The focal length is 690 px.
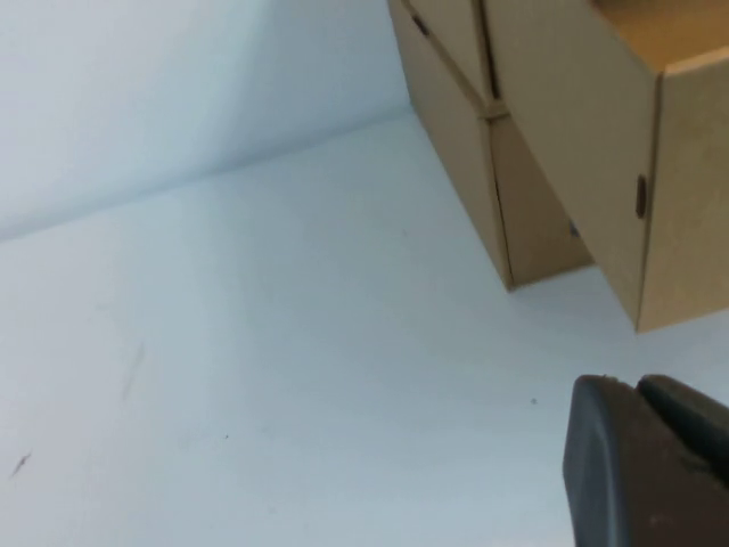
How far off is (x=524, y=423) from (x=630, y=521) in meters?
0.264

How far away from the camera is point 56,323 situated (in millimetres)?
507

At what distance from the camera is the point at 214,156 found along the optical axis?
0.588m

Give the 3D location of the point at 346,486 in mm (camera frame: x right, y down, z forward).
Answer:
(-10, 98, 331)

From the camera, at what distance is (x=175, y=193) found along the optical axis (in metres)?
0.601

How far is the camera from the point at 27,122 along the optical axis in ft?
1.770

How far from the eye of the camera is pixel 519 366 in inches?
14.15

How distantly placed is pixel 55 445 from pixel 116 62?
283 millimetres

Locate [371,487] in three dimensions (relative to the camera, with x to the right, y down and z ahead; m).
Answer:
(0.002, 0.097, 0.327)

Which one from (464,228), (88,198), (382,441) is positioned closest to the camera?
(382,441)

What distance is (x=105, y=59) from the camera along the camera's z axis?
1.703ft

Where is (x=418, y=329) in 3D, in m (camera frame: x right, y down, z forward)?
(0.030, 0.029, 0.399)

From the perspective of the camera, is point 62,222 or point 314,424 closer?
point 314,424

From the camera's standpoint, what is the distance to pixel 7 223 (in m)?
0.593

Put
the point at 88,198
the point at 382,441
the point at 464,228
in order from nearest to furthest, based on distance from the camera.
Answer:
1. the point at 382,441
2. the point at 464,228
3. the point at 88,198

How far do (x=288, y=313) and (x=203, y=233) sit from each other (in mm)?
142

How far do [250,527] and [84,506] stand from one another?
0.100m

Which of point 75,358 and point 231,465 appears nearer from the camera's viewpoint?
point 231,465

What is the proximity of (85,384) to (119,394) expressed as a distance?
31 mm

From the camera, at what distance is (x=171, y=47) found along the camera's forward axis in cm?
52.1

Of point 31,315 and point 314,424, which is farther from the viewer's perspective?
point 31,315

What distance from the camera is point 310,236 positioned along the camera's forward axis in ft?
1.642

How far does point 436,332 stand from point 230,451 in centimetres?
13.0
